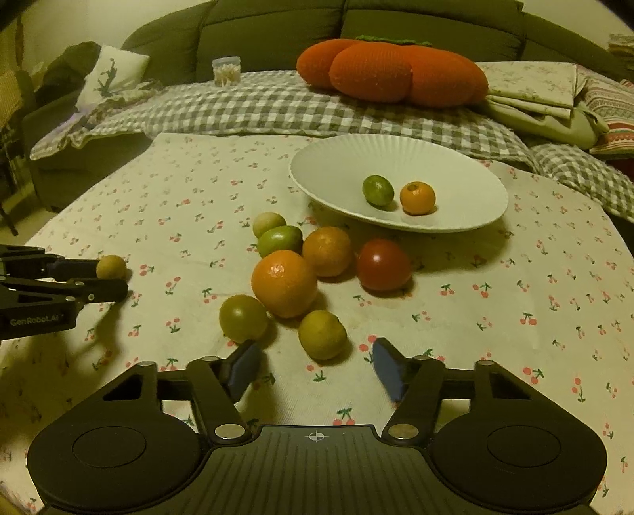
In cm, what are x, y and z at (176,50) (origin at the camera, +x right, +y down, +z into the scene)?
(-57.9, -91.6, 84.8)

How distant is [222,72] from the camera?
22.44 inches

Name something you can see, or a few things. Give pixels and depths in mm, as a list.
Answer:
- small green lime-like fruit (377, 191): 258 mm
- medium orange citrus (328, 250): 198 mm
- large orange (284, 283): 164 mm
- small orange fruit (417, 197): 248 mm
- olive-green round fruit (243, 318): 160 mm
- pale yellowish round fruit (268, 223): 231 mm

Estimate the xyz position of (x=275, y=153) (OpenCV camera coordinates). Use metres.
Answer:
(-0.058, -0.166, 0.379)

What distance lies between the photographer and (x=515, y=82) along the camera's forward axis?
43.4cm

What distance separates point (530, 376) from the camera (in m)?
0.143

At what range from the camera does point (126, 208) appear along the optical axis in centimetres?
30.0

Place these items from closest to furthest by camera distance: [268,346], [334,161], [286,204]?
[268,346] → [286,204] → [334,161]

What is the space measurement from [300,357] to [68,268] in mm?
198

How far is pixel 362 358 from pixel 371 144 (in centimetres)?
26.7

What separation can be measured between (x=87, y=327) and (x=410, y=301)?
0.793 feet

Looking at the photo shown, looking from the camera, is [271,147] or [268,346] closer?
[268,346]

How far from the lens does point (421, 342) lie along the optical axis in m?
0.167

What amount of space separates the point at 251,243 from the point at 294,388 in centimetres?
13.3

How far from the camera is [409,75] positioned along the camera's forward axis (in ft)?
1.149

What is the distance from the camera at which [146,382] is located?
72 mm

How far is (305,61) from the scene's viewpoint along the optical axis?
41.4 cm

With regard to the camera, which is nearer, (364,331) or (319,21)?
(364,331)
